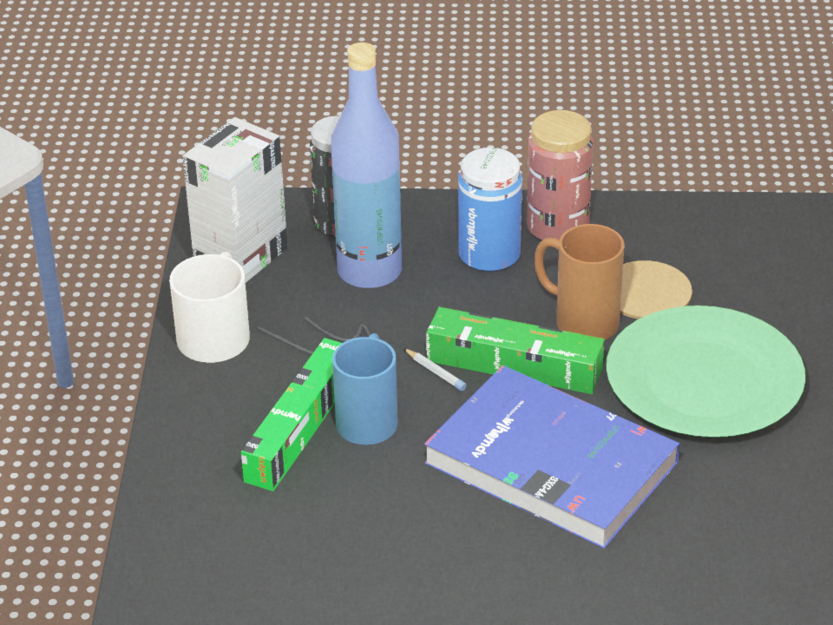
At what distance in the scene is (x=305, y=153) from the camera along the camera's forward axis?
402.9 cm

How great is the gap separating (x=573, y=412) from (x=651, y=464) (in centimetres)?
11.1

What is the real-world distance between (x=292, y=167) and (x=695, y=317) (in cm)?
171.5

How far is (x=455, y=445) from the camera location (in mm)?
2217

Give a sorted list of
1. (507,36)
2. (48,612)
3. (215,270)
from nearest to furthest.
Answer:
(215,270), (48,612), (507,36)

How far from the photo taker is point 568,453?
220.6 cm

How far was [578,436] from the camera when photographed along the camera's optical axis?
2226 millimetres

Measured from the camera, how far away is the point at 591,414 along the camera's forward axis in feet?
7.385

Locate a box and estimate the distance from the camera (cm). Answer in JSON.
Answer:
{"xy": [237, 195], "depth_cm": 239.0}

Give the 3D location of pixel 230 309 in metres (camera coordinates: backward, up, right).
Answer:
(-2.330, 0.003, -0.204)

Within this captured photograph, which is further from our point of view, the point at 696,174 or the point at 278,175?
the point at 696,174

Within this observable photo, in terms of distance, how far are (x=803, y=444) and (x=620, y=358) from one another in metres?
0.223

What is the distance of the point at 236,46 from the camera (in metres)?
4.317

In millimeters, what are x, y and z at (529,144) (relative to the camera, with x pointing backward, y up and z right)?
(-2458, 194, 131)

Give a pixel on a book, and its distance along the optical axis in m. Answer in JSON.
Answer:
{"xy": [553, 455], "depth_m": 2.204}

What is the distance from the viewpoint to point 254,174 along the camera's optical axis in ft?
7.885

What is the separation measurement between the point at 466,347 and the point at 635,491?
27.8 cm

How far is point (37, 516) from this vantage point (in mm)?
3299

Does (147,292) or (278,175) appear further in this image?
(147,292)
